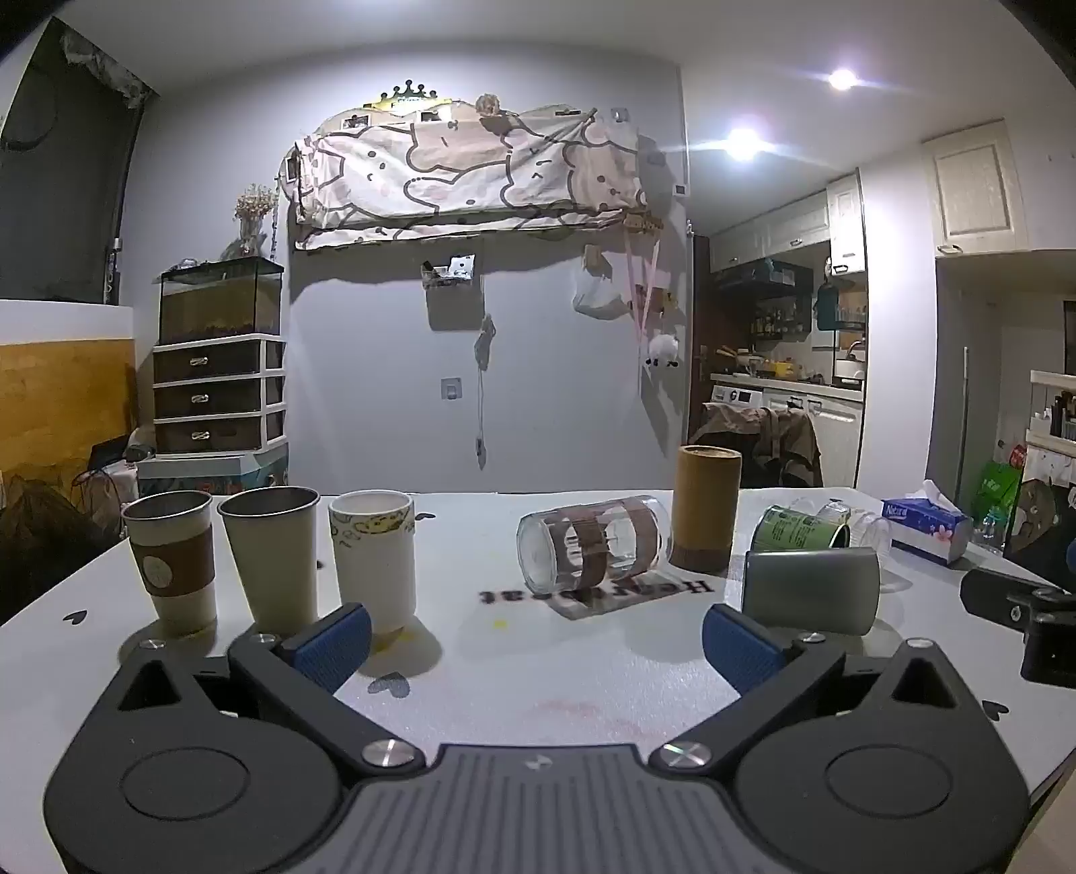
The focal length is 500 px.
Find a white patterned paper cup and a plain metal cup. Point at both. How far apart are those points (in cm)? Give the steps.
White patterned paper cup: at (374, 558), depth ≈ 33.0 cm
Plain metal cup: at (272, 554), depth ≈ 31.7 cm
Offset across the image ≈ 7.5 cm
Depth offset = 33.0 - 31.7 = 1.3 cm
Straight-line distance = sqrt(offset across the image^2 + depth offset^2) = sqrt(7.5^2 + 1.3^2) = 7.6 cm
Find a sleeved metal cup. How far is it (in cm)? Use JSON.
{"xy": [173, 561], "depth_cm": 29.9}
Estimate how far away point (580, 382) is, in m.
1.308
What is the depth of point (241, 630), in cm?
33.9
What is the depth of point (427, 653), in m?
0.337
